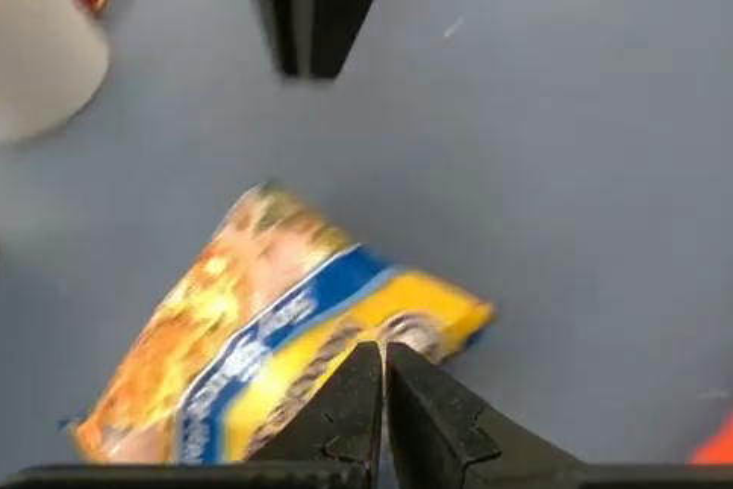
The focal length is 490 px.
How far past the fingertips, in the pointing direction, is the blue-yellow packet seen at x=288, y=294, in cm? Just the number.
6.3
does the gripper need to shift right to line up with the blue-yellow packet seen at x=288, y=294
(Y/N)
N
